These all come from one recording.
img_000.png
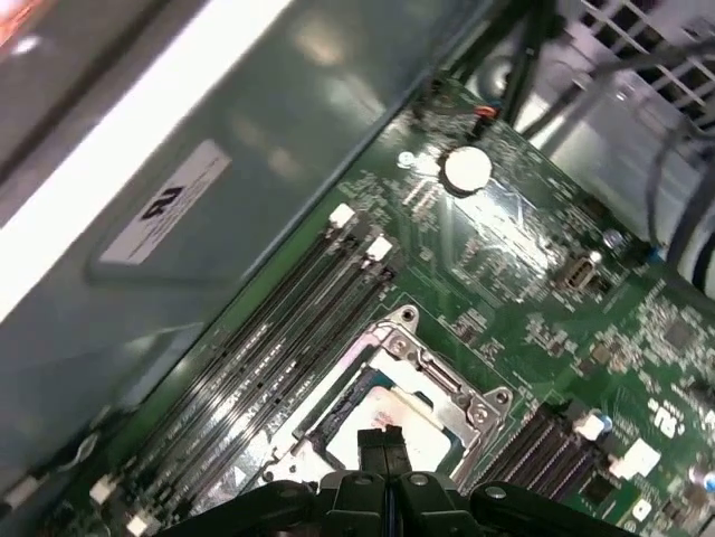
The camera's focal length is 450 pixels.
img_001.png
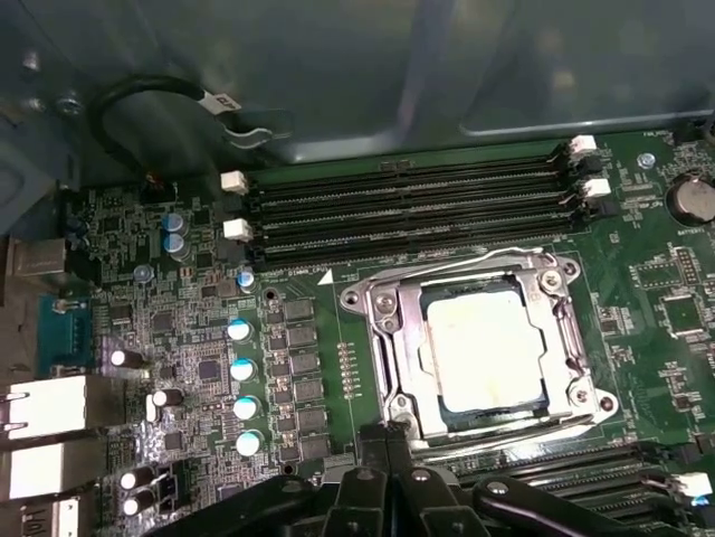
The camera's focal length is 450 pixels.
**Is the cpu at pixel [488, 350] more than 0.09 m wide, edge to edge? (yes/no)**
No

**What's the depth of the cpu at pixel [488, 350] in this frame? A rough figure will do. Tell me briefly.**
About 0.17 m.

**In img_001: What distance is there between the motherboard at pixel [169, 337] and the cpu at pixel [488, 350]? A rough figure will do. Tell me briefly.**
Roughly 0.12 m.

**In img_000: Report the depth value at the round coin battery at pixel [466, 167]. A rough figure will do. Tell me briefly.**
The round coin battery at pixel [466, 167] sits about 0.20 m away.

